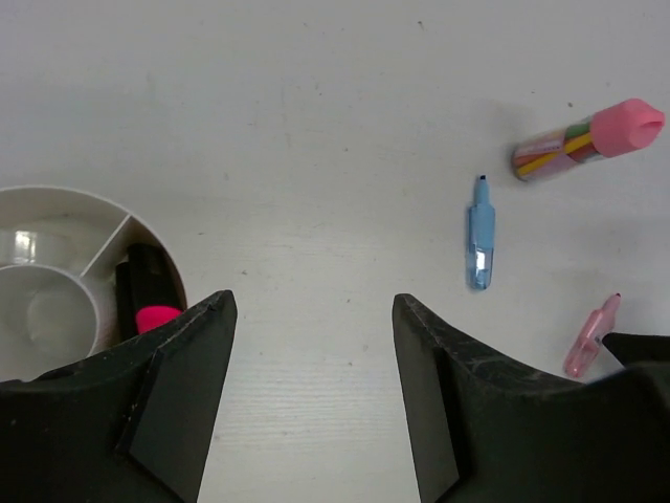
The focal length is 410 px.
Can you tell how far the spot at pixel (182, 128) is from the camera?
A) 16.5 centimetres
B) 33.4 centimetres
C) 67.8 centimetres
B
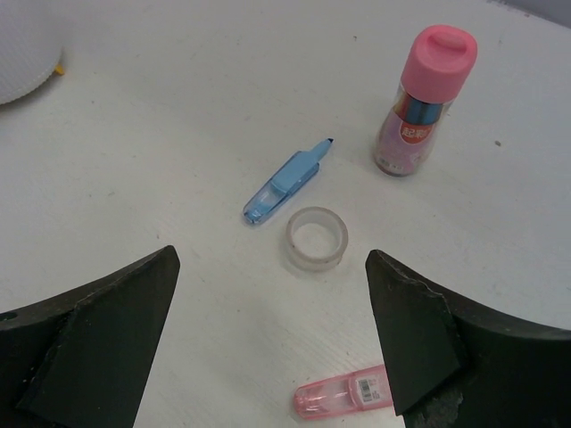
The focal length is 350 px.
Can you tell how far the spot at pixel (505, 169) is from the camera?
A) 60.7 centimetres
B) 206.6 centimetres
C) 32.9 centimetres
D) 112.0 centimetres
C
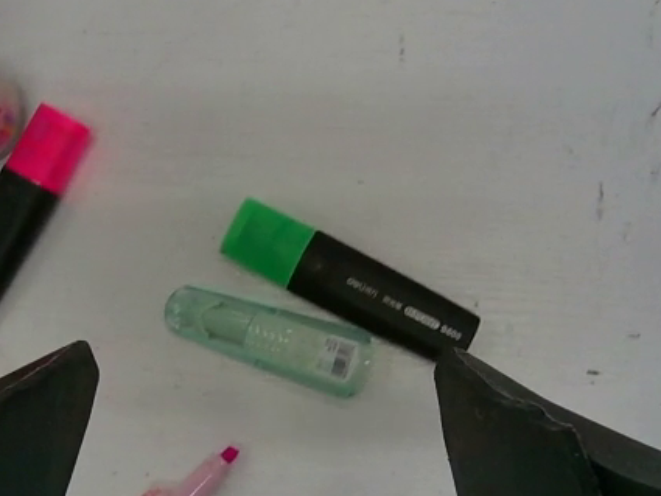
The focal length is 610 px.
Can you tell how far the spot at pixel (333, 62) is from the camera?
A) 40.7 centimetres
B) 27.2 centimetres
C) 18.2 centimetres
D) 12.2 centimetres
B
